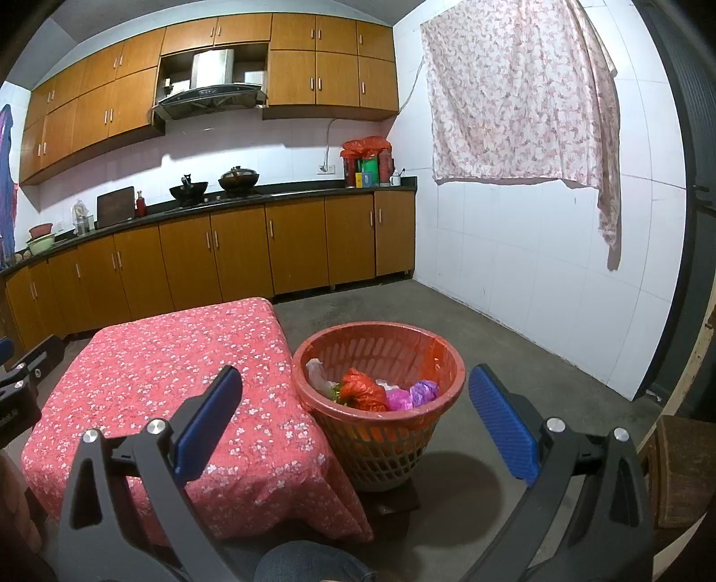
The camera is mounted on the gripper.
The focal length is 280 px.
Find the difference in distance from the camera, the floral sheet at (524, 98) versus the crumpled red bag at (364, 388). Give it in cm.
53.2 cm
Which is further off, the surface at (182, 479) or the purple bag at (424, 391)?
The purple bag at (424, 391)
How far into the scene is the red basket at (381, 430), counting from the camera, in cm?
32.5 cm
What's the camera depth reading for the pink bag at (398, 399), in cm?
41.1 cm
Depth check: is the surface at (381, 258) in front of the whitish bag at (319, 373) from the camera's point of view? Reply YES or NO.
NO
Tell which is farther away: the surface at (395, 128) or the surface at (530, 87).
The surface at (395, 128)
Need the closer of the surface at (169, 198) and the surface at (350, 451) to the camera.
The surface at (350, 451)
